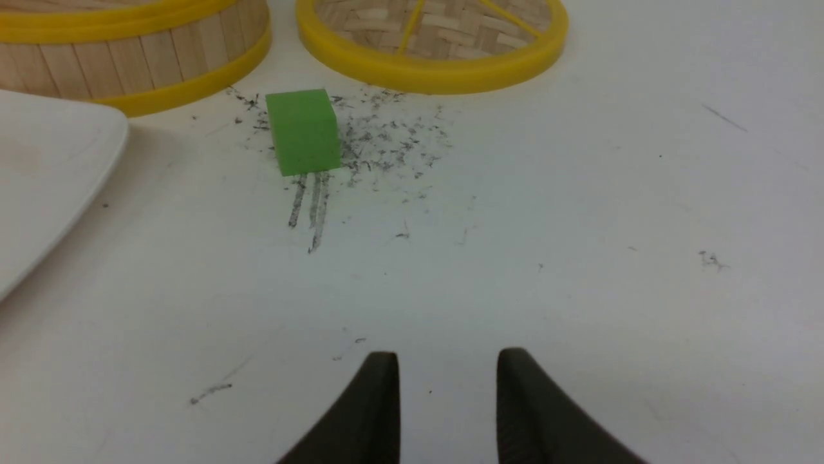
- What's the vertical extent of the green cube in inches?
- I'd say 1.4 inches.
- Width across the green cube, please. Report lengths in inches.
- Probably around 1.4 inches.
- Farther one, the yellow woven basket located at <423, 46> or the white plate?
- The yellow woven basket is more distant.
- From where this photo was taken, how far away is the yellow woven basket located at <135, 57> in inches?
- Looks like 14.0 inches.
